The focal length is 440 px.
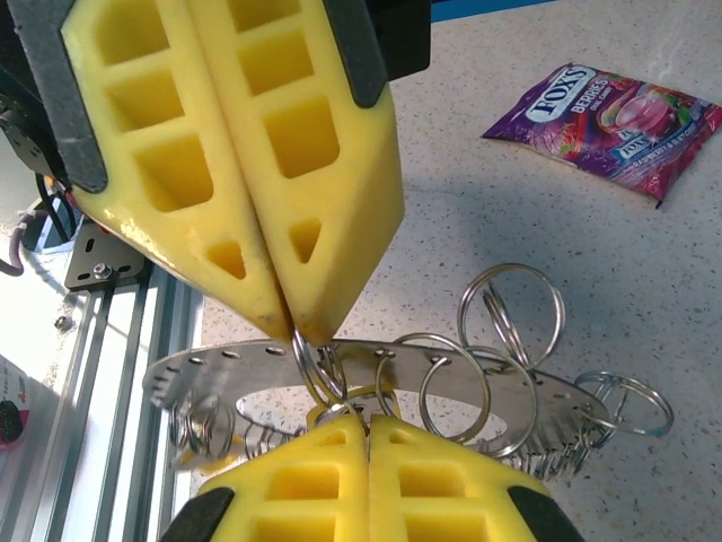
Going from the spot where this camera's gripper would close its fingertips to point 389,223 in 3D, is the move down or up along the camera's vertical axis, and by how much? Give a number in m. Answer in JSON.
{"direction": "up", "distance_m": 0.044}

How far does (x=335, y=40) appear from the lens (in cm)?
6.7

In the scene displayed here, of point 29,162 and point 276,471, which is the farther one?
point 29,162

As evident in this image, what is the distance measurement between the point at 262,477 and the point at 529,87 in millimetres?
500

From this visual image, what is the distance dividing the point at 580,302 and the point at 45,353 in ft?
1.321

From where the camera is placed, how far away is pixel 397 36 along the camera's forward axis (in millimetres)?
119

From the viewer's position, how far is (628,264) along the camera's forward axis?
1.077 feet

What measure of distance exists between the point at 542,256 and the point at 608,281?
0.050 meters

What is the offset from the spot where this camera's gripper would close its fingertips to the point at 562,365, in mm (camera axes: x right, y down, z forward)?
(130, 25, 197)

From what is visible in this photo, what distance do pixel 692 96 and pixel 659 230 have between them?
0.150 meters

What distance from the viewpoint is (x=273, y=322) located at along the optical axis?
6.8 cm

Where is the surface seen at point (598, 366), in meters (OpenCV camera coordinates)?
(0.154, 0.059, 0.287)

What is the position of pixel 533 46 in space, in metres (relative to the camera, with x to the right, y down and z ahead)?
(0.199, -0.267, 0.512)

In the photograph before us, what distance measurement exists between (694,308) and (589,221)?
0.317 ft

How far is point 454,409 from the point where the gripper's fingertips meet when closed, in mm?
203

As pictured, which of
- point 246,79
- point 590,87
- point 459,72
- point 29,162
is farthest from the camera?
point 459,72

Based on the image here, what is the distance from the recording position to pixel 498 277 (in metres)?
0.334

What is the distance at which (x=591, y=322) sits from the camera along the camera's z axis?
0.305m

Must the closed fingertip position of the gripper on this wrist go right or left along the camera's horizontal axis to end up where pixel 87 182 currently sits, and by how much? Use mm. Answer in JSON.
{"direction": "left", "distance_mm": 44}

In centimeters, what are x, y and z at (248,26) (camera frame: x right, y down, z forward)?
(-1.8, -4.0, 7.0)

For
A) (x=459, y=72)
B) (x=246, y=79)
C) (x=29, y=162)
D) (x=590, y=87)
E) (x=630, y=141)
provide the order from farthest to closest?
(x=459, y=72) > (x=590, y=87) > (x=630, y=141) > (x=29, y=162) > (x=246, y=79)

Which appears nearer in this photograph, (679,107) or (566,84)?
(679,107)

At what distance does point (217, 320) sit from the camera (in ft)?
1.109

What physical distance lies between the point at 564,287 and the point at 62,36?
12.75 inches

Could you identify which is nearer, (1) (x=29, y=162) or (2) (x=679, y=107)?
(1) (x=29, y=162)

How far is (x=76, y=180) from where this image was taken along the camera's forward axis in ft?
0.221

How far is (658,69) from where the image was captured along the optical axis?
0.462 metres
